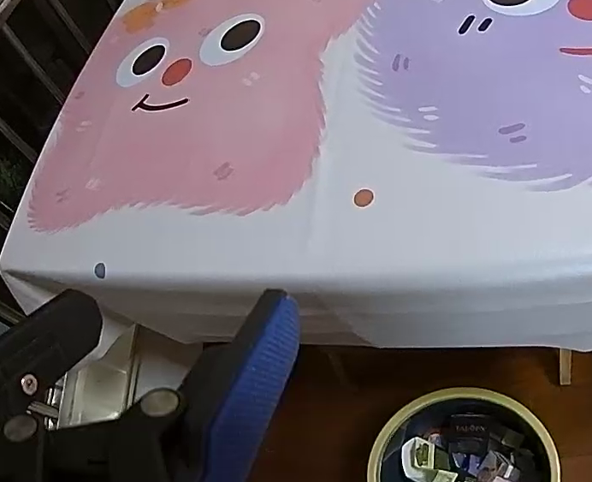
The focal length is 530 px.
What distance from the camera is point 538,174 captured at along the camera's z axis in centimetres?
28.0

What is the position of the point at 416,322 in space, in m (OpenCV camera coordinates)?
(0.077, 0.054, 0.339)

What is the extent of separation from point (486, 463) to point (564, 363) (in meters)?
0.212

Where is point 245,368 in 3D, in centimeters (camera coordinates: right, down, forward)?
(-1.1, 2.5, 10.3)

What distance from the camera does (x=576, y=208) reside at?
0.856ft

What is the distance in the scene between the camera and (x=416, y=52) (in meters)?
0.363

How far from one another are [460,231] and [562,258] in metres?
0.060

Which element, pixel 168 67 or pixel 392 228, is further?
pixel 168 67

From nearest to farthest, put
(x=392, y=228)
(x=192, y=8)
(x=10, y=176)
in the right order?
(x=392, y=228)
(x=192, y=8)
(x=10, y=176)

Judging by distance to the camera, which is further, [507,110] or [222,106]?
[222,106]

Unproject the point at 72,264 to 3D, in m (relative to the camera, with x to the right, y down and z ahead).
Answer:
(-0.188, 0.025, 0.411)

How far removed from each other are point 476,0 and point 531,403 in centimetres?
69.1

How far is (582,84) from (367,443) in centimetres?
76.1

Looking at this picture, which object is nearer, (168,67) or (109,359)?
(168,67)

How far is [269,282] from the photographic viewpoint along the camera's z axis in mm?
328

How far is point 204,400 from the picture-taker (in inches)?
3.71

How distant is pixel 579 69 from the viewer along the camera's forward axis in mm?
299

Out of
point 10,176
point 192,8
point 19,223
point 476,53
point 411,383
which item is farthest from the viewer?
point 411,383

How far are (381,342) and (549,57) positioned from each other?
0.241m

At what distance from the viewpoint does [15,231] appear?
47.1 cm

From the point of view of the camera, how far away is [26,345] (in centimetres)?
12.3

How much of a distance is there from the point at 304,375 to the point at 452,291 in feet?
2.453

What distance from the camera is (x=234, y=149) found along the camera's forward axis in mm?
390
